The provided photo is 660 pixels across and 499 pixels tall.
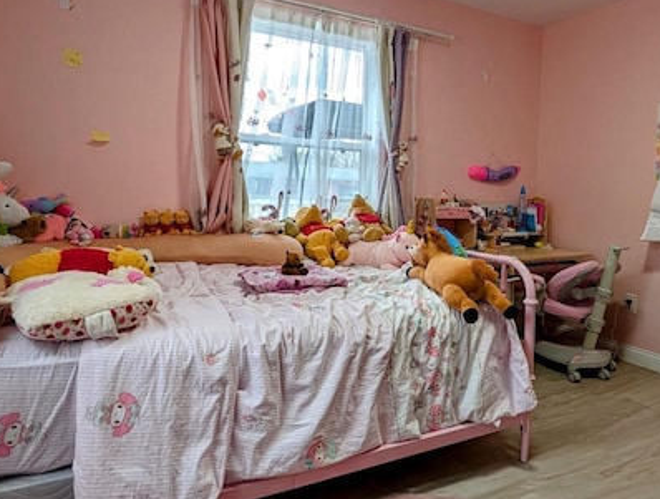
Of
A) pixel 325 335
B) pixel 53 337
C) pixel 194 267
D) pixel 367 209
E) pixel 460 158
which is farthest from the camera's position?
pixel 460 158

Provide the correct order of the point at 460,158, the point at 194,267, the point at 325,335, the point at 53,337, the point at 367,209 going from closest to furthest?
the point at 53,337 → the point at 325,335 → the point at 194,267 → the point at 367,209 → the point at 460,158

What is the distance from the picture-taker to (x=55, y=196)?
249cm

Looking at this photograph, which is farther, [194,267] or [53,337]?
[194,267]

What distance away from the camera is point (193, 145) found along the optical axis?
2758 mm

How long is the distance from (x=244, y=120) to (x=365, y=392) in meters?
1.86

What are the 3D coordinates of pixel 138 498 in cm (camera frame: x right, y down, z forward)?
(-50, 65, 130)

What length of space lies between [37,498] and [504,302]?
61.4 inches

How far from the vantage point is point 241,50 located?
109 inches

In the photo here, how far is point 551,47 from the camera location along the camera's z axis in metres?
3.93

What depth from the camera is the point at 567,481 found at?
1.95 meters

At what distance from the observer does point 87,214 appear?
8.43 ft

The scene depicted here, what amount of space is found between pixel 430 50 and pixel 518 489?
2.84 metres

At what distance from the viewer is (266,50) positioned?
2.89 meters

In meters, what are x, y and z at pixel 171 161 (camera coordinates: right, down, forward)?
(-0.89, -0.49, 2.75)

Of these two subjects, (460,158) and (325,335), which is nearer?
(325,335)

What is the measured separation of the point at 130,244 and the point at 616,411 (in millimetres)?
2676

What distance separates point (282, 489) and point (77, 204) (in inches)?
71.6

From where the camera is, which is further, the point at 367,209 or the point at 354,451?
the point at 367,209

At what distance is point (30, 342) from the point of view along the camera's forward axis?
1.30 meters

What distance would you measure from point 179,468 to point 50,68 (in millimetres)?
2088

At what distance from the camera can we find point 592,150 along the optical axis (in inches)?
142

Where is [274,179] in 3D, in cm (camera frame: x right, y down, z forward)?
(-34, -43, 301)
